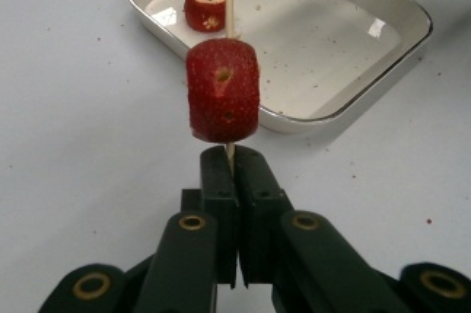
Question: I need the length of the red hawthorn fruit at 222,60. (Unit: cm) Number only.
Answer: 2.8

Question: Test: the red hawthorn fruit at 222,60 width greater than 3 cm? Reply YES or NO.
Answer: NO

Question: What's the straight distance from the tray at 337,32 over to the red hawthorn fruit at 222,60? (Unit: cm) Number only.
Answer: 16.2

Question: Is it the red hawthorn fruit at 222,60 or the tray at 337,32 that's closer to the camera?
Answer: red hawthorn fruit

